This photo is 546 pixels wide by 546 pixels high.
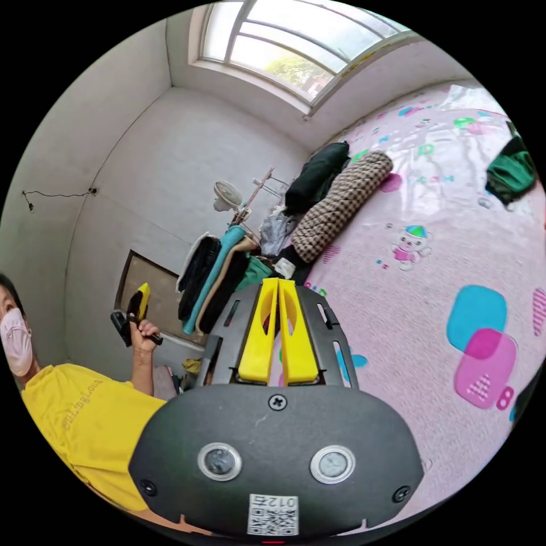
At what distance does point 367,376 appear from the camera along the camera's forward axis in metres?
0.278

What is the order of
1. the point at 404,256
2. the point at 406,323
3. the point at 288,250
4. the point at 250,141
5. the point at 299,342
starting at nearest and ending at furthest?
the point at 299,342, the point at 406,323, the point at 404,256, the point at 288,250, the point at 250,141

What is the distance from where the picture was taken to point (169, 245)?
5.416ft

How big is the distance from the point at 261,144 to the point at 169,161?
1.223 metres

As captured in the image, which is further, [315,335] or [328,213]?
[328,213]

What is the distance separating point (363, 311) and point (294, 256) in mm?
415

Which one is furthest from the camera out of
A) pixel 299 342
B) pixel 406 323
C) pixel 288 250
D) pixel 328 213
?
pixel 288 250

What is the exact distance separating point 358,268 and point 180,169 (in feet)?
7.114

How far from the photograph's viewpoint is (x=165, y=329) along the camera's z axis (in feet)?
6.259

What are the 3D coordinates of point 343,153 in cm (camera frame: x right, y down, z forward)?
(46.0, -82.4, 81.2)

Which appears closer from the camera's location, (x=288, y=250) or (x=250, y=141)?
(x=288, y=250)

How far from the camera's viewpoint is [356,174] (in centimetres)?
51.2

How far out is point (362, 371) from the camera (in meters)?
0.295

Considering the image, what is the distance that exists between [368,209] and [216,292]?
0.671m

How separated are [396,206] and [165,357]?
9.719 ft

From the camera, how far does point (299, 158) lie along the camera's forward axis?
1.891 m

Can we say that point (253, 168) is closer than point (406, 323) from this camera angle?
No

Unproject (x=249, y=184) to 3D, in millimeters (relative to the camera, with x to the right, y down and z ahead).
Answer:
(-318, -1158, 1785)

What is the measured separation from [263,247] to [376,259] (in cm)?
98.2

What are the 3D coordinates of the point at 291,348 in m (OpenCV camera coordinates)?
(0.008, 0.032, 0.068)

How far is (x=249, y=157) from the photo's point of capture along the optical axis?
170.1 cm

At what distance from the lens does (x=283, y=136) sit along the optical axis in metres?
1.740

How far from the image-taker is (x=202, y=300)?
580 millimetres
